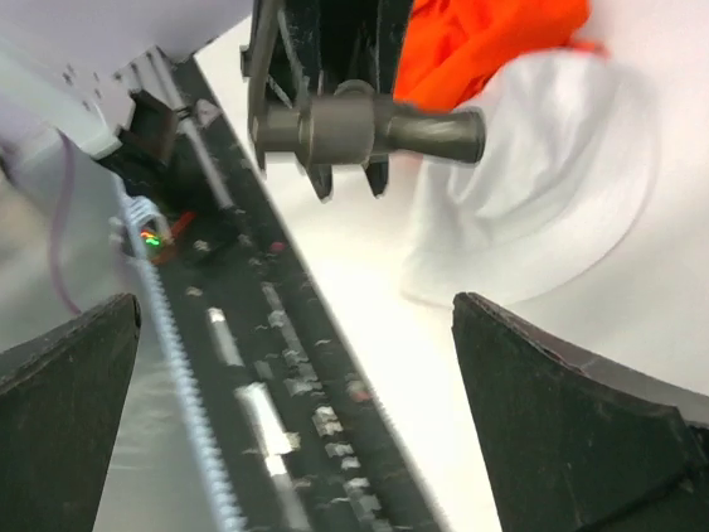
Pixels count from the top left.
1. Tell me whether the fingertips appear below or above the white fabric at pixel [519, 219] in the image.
below
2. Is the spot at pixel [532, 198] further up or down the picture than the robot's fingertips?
up
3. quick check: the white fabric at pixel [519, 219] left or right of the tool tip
right
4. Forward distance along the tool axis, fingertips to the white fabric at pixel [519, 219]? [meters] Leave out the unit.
0.227
